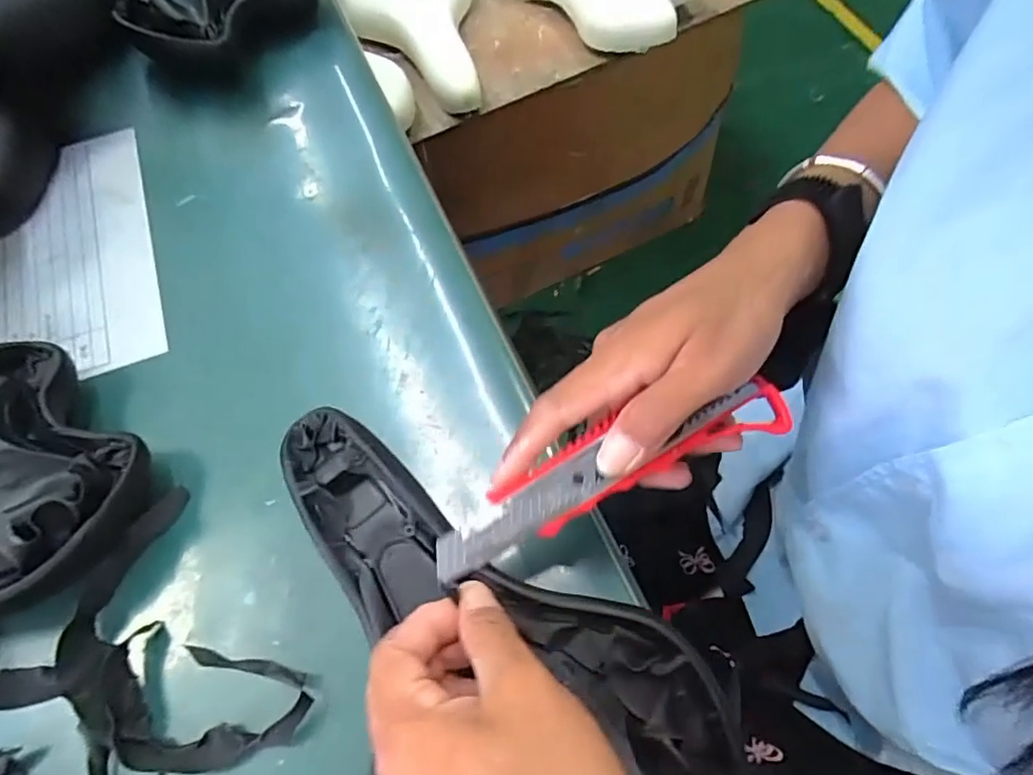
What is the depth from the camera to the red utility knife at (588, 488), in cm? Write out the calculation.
Edges: (436, 547), (779, 391)
True size across the line of sight ≈ 16.6 cm
Size in the image = √((779 - 436)² + (547 - 391)²) = 377 px
Focal length ≈ 600 px
Depth = focal length · true size / size in the image = 600 · 16.6 / 377 = 26.4 cm
